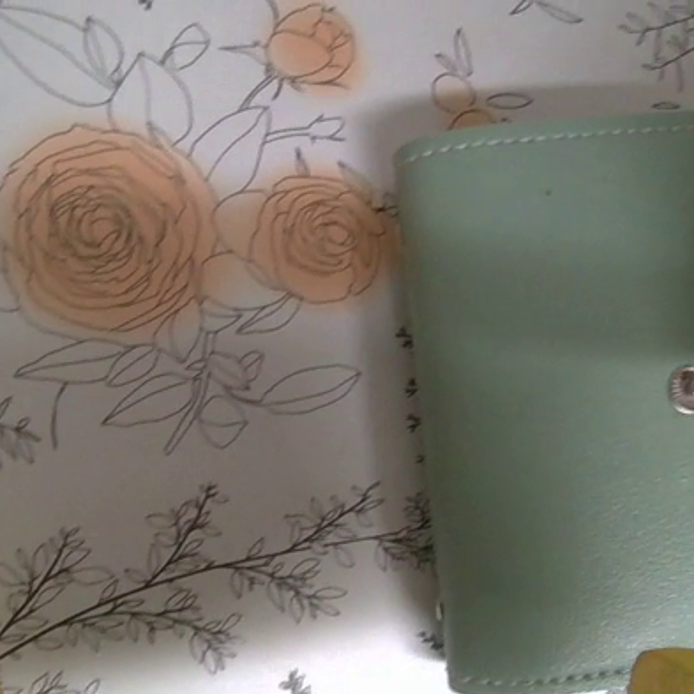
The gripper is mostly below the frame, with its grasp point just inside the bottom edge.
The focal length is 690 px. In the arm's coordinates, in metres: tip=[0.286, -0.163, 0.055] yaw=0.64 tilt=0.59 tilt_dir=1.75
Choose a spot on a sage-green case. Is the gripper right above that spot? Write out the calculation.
Sage-green case: at (581, 255)
Spot straight below the gripper: (278, 617)
Offset right in the image ≈ 0.054 m
Offset up in the image ≈ 0.067 m
Image right, in the arm's axes = (cos(yaw), sin(yaw)) = (cos(0.64), sin(0.64)) = (0.802, 0.597)
Image up, in the arm's axes = (-sin(yaw), cos(yaw)) = (-0.597, 0.802)
Move = offset right × image right + offset up × image up = 0.054 × (0.802, 0.597) + 0.067 × (-0.597, 0.802) = (0.003, 0.086) m
Target = tip + move = (0.286, -0.163) + (0.003, 0.086) = (0.289, -0.077) m
Length of the move = √(0.003² + 0.086²) = 0.086 m
Lined up (within 0.02 m)? 0.086 ≥ 0.02, so no
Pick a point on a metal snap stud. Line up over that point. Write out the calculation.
Metal snap stud: at (693, 389)
Spot straight below the gripper: (278, 617)
Offset right in the image ≈ 0.075 m
Offset up in the image ≈ 0.042 m
Image right, in the arm's axes = (cos(yaw), sin(yaw)) = (cos(0.64), sin(0.64)) = (0.802, 0.597)
Image up, in the arm's axes = (-sin(yaw), cos(yaw)) = (-0.597, 0.802)
Move = offset right × image right + offset up × image up = 0.075 × (0.802, 0.597) + 0.042 × (-0.597, 0.802) = (0.035, 0.078) m
Target = tip + move = (0.286, -0.163) + (0.035, 0.078) = (0.321, -0.085) m
Length of the move = √(0.035² + 0.078²) = 0.085 m
Already lined up (within 0.02 m)? 0.085 ≥ 0.02, so no
